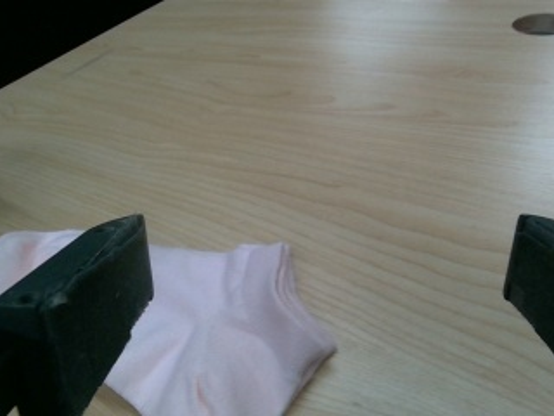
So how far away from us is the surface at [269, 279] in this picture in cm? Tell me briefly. Estimated at 19.0 centimeters.
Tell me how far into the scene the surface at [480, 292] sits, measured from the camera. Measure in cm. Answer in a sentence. The surface at [480, 292] sits about 16.4 centimeters away.
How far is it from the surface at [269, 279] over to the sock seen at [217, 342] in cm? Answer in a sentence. I'd say 3.8 centimeters.
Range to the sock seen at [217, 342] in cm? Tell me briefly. Approximately 17.1 centimeters.
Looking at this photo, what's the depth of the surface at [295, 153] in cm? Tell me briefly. Looks like 26.3 centimeters.
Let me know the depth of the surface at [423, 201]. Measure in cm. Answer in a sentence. Its depth is about 20.8 centimeters.
